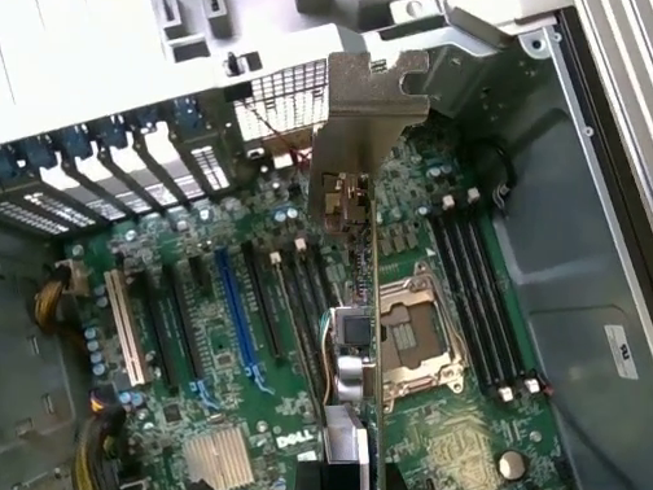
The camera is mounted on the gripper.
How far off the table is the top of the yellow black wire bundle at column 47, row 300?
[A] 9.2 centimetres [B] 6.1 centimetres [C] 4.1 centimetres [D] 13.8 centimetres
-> [A] 9.2 centimetres
